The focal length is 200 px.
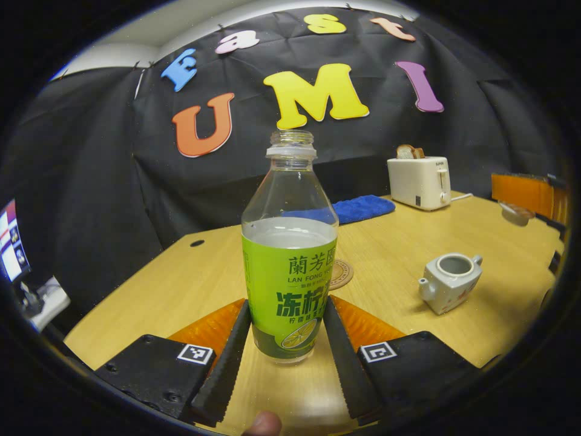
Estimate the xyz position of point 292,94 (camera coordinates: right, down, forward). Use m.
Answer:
(0.010, -0.486, 0.545)

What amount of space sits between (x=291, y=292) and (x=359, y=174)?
588 mm

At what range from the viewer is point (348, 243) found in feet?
1.17

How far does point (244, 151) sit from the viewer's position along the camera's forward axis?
1.975 feet

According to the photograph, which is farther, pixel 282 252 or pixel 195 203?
pixel 195 203

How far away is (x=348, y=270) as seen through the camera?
0.26 metres

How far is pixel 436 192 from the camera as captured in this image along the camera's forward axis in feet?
1.25

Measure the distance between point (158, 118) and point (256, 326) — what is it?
0.95 m

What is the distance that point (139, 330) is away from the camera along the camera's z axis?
0.565 feet

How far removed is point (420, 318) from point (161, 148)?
0.93 m

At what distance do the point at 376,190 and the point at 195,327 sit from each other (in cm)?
66.2

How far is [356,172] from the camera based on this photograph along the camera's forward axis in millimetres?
595

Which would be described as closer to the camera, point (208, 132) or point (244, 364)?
point (244, 364)

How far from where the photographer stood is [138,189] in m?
0.61

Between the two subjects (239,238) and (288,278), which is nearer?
(288,278)

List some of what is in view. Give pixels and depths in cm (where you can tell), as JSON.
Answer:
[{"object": "small white lid", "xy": [515, 213]}, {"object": "round coaster", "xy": [341, 274], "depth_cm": 25.4}, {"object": "white toaster", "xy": [420, 181], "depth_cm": 39.6}, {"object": "lit monitor", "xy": [9, 245]}, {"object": "white teapot", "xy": [449, 281]}, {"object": "folded blue cloth", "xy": [361, 208], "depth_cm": 50.7}]

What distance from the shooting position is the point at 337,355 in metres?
0.08

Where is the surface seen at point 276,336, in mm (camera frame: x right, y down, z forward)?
(-8, 91, 108)
